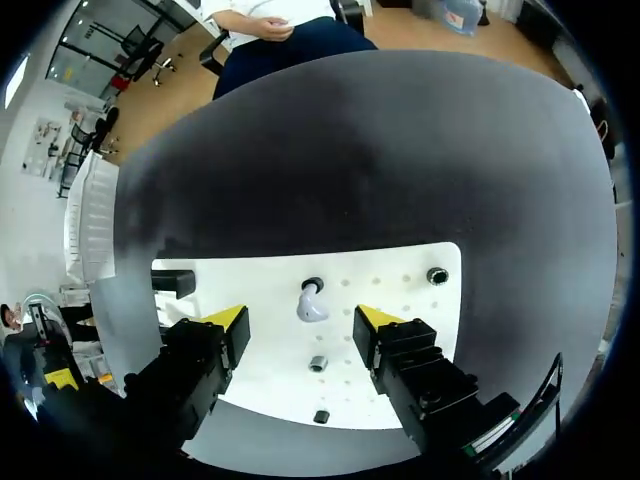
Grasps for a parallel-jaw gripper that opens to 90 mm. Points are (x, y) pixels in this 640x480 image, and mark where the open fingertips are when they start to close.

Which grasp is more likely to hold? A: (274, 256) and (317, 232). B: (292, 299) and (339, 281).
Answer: B

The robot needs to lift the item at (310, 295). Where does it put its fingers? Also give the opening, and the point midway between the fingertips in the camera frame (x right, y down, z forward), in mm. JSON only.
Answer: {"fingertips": [[295, 306], [340, 282]], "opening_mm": 34, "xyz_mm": [5, 39, 131]}

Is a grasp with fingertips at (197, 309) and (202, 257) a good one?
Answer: Yes

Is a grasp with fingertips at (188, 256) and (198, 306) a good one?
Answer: Yes

